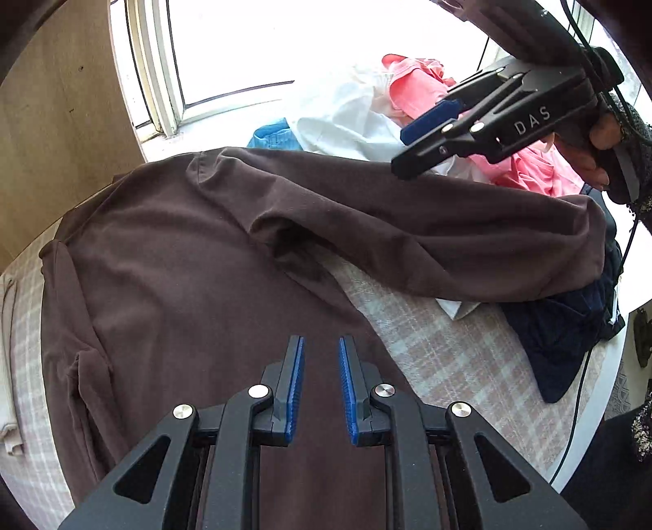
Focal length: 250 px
What's the 3D distance the point at (439, 198) to the point at (209, 198)?
A: 19.6 cm B: 11.0 cm
A

Kindly provide the distance between the point at (283, 329) and the point at (373, 295).
A: 2.0 cm B: 3.9 cm C: 7.5 cm
C

Tell me the distance from the viewpoint to the point at (373, 295).
A: 19.3 cm B: 27.6 cm
A

